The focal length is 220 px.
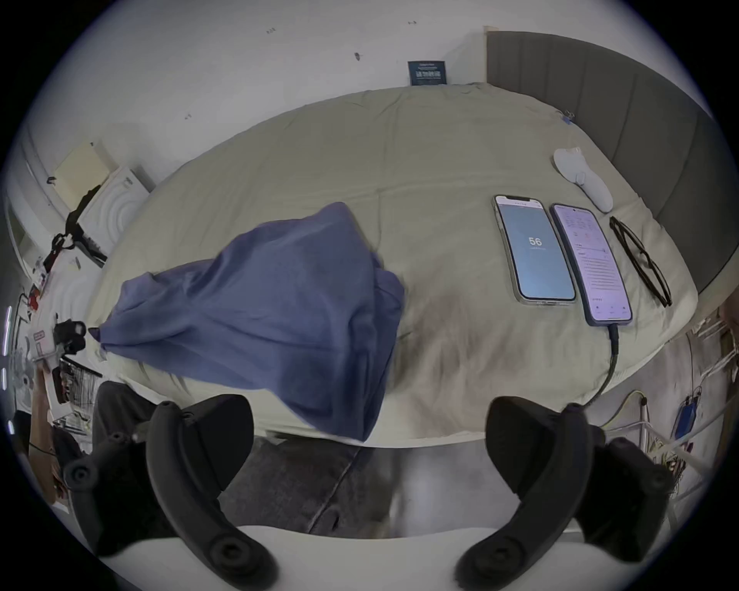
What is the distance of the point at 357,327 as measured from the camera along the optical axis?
0.171 m

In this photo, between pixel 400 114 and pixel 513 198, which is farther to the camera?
pixel 400 114

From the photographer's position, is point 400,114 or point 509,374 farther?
point 400,114

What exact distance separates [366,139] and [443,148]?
149mm

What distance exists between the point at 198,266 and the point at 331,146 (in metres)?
0.323

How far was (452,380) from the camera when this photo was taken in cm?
15.2

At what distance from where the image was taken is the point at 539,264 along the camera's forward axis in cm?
17.7

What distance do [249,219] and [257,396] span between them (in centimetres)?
25.6

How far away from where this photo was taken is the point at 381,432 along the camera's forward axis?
0.148 meters

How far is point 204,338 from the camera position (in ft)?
0.658

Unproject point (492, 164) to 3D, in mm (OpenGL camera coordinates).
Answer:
(186, 199, -257)

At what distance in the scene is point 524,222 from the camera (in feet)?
0.663

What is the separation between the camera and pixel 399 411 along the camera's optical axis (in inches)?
5.94

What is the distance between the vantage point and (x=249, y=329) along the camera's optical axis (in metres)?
0.193

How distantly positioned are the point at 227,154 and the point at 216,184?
269mm

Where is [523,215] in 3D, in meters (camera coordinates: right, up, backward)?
(0.183, 0.095, -0.207)

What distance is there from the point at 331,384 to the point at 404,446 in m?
0.075

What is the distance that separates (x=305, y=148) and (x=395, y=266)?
1.211 ft

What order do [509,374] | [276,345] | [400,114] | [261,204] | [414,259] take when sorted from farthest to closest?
[400,114]
[261,204]
[414,259]
[276,345]
[509,374]

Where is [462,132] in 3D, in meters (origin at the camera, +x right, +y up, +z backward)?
(0.173, 0.304, -0.310)

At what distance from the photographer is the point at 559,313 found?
0.156m

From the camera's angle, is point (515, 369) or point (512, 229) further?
point (512, 229)

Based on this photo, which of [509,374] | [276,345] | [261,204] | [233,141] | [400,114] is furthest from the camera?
[233,141]
